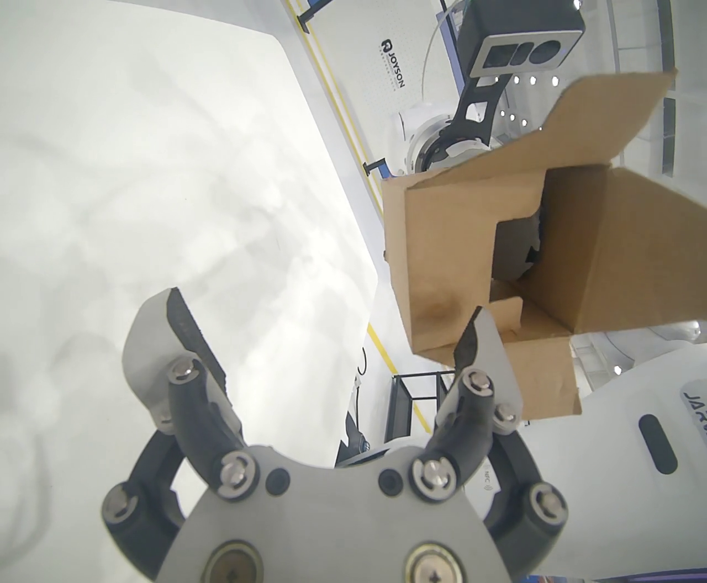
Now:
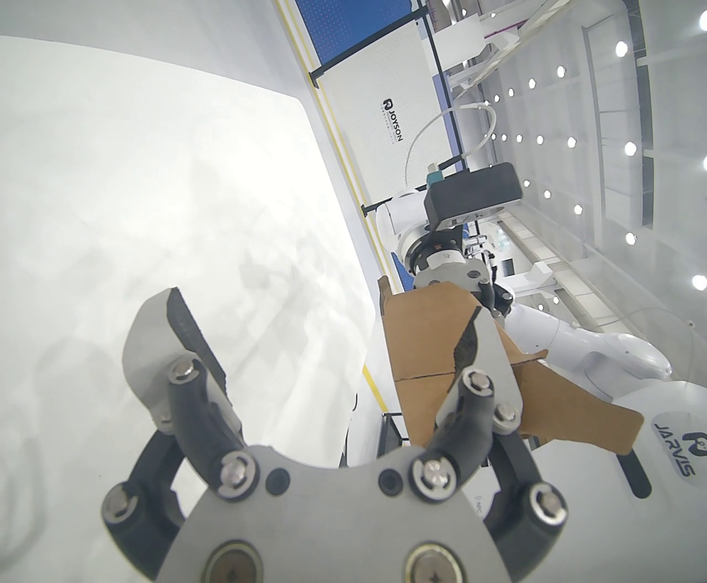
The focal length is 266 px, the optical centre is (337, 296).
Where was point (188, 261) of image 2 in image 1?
[138, 234]
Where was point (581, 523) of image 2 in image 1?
[599, 503]
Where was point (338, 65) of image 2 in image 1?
[328, 5]
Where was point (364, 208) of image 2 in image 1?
[366, 167]
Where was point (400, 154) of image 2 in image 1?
[403, 102]
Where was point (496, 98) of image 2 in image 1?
hidden
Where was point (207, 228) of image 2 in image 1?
[162, 193]
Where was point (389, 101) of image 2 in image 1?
[387, 42]
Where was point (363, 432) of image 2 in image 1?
[373, 394]
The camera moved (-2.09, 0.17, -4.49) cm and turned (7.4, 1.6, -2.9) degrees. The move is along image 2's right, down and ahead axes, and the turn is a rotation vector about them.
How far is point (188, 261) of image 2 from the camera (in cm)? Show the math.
In image 1: (138, 234)
Lens distortion: too large to triangulate
Depth by eye ≈ 25.6 cm
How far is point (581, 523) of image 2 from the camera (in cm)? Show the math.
In image 1: (599, 503)
Lens distortion: too large to triangulate
Depth by eye ≈ 29.6 cm
